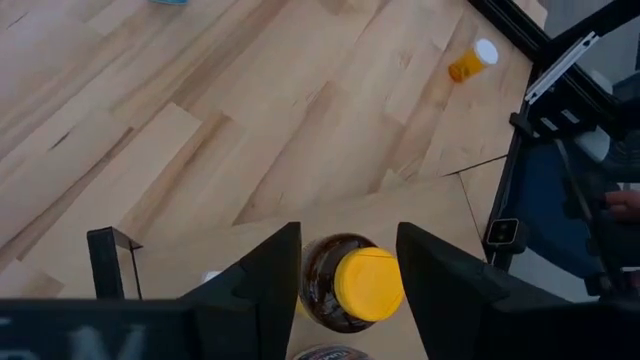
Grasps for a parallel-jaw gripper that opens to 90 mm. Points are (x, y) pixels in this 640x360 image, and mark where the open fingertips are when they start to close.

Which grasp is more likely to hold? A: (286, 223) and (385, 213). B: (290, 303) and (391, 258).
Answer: B

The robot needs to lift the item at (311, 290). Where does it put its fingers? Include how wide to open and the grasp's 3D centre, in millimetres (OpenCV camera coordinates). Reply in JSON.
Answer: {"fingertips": [[287, 273], [398, 280]], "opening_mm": 90, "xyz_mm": [18, 68, 234]}

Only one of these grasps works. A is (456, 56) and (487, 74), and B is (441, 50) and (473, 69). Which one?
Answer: A

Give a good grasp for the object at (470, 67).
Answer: [[461, 45], [483, 78]]

